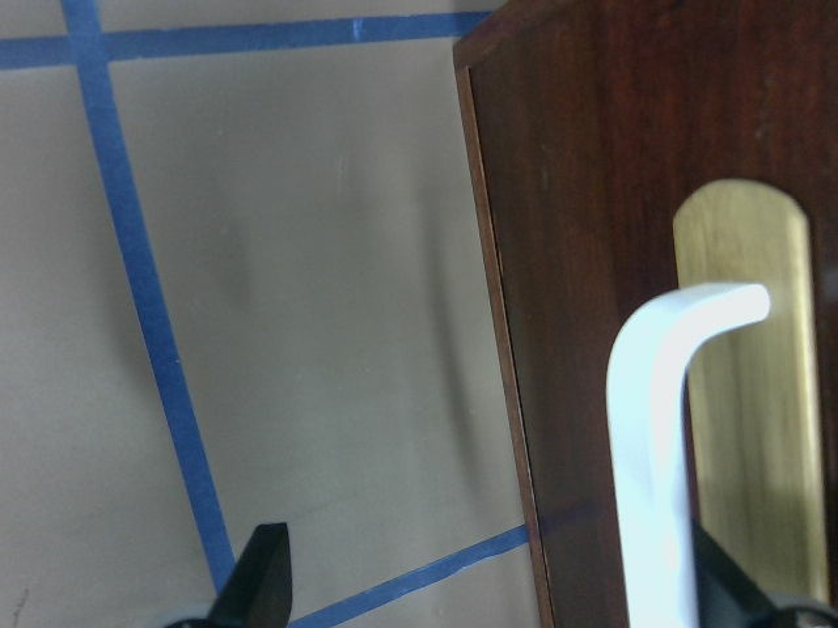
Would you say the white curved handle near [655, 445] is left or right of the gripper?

Right

